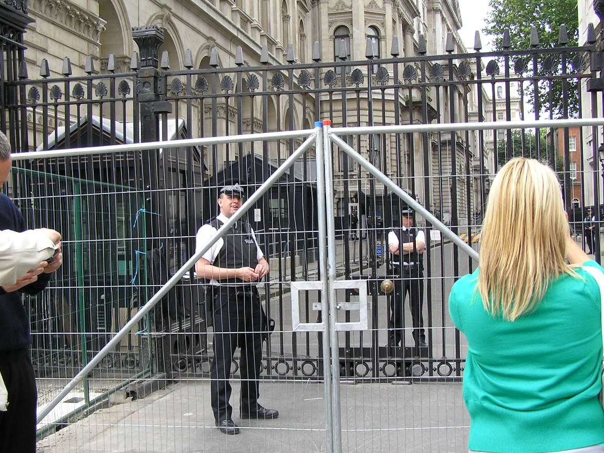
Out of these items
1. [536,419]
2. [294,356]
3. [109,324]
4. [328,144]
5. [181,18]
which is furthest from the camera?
[181,18]

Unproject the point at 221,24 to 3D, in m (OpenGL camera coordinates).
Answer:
(-3.01, 7.55, -23.30)

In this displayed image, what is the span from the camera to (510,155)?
463 centimetres

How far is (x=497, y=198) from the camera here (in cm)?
205

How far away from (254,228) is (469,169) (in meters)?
2.50

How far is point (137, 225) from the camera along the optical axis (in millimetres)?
4348

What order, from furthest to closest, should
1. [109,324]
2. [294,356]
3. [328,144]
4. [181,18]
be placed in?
[181,18]
[294,356]
[109,324]
[328,144]

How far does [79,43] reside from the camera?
554 inches

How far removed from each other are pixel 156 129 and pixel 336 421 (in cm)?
403

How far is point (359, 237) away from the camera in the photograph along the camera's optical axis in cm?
403

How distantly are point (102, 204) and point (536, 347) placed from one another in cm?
303

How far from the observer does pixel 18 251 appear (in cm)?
225

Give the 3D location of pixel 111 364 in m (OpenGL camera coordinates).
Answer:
(-1.48, -1.07, -4.81)

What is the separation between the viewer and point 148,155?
5988 mm

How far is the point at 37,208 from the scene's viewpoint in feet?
13.7

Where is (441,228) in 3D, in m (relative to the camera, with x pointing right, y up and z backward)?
(0.81, -0.01, -3.58)

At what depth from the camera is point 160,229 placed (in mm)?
4074

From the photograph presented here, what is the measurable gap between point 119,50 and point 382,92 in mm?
13102

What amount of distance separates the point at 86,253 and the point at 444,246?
269 centimetres

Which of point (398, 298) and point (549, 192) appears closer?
point (549, 192)

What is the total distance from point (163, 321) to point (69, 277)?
69 cm

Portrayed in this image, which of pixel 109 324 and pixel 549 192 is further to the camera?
pixel 109 324

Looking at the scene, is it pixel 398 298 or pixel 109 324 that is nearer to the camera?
pixel 109 324
